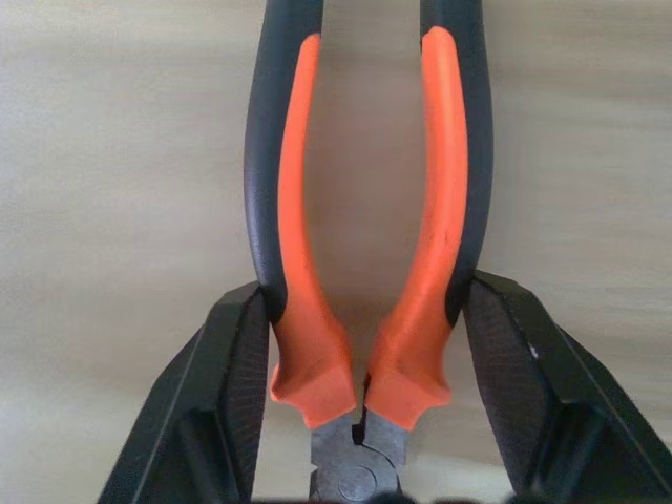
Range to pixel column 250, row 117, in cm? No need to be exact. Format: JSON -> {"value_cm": 9}
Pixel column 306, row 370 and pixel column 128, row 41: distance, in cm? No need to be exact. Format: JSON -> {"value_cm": 10}
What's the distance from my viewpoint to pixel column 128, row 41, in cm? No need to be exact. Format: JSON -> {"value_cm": 11}
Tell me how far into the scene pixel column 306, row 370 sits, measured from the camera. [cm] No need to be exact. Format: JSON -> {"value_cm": 9}
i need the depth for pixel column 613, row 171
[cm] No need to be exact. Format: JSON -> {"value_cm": 10}
